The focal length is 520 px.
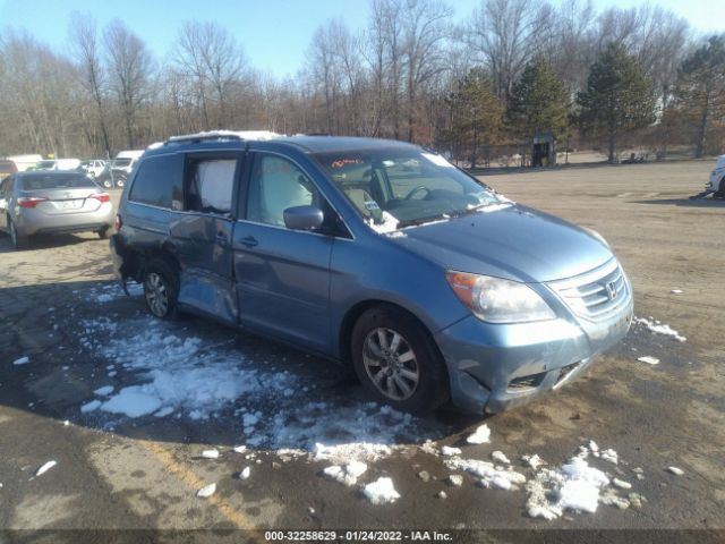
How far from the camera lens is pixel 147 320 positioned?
571 centimetres

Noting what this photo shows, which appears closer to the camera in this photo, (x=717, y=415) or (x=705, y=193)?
(x=717, y=415)

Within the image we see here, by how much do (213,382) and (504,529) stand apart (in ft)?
8.10

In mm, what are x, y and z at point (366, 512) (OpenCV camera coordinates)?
(20, 1226, 2643)

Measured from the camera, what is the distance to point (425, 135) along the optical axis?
186 feet

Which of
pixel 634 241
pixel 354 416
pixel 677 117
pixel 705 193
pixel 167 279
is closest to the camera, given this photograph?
pixel 354 416

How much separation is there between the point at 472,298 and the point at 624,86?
179ft

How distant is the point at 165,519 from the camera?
8.73 feet

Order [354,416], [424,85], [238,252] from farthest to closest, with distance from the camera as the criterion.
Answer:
[424,85] > [238,252] > [354,416]

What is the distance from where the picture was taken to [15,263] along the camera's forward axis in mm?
9469

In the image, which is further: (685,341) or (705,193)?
(705,193)

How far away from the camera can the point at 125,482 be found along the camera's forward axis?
2977 millimetres

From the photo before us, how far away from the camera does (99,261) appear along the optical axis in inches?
365

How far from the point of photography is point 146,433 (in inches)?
136

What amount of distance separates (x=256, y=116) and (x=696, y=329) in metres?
59.8

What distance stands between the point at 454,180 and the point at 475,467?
2.53m

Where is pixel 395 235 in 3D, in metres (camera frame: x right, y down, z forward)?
(0.22, -0.25, 3.46)

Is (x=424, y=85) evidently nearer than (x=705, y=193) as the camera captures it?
No

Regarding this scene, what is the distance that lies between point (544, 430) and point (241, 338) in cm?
292

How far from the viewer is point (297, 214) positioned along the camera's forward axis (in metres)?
3.55

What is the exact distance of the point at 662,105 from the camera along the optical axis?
177 ft

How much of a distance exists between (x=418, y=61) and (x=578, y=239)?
60.1m

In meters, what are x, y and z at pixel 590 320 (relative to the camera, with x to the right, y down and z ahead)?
(1.39, 0.29, 3.16)
